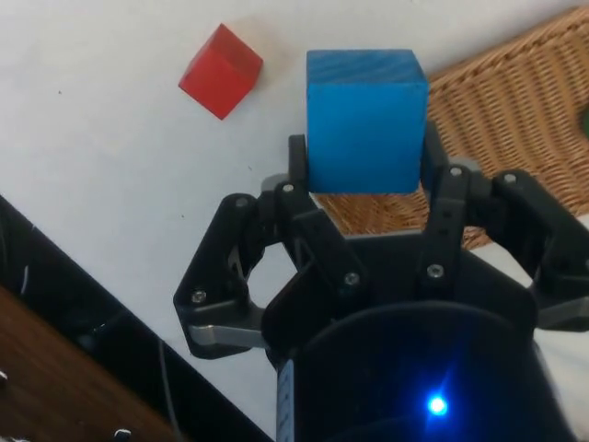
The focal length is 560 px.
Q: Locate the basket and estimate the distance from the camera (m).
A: (515, 102), 0.502 meters
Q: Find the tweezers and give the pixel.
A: I can't see the tweezers here.
